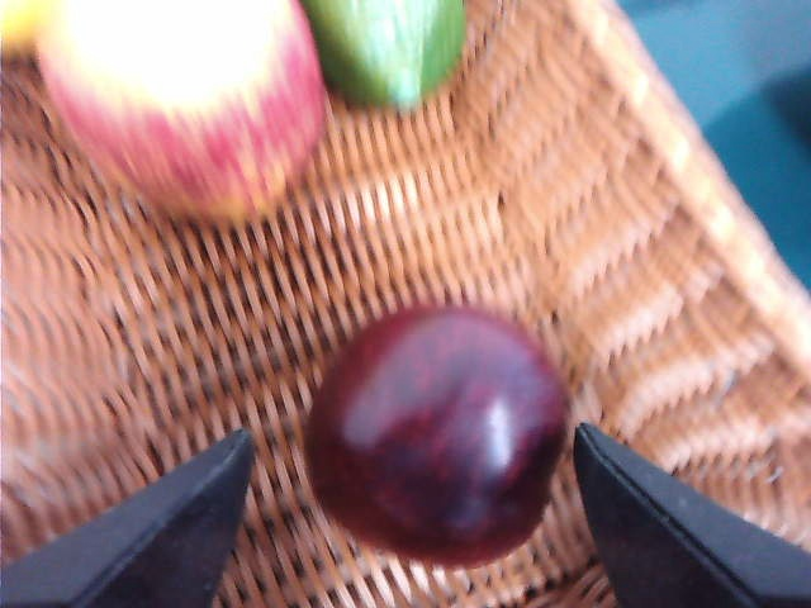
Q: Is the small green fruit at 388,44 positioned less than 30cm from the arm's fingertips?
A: yes
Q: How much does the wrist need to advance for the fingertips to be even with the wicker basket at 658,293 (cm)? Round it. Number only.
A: 4
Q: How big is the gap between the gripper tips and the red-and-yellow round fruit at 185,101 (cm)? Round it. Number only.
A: 10
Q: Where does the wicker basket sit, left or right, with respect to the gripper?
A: right
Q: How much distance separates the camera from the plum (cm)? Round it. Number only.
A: 12
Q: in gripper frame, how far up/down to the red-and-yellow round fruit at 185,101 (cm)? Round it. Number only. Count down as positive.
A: -7
